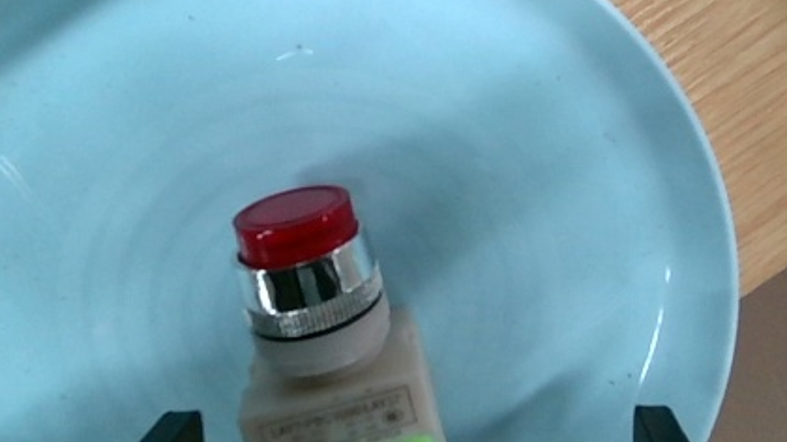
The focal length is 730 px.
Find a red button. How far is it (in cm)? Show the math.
Location: (289, 227)
Edge pixels: (238, 244), (351, 209)
Size in pixels = √((351 - 238)² + (244 - 209)²) = 118 px
Actual size ≈ 2.2 cm
Distance = focal length · actual size / size in pixels = 730 · 2.2 / 118 = 13.6 cm
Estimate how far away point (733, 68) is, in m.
0.172
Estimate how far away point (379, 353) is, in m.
0.146
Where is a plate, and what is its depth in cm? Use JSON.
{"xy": [186, 57], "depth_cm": 14.7}
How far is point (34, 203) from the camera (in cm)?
14.9
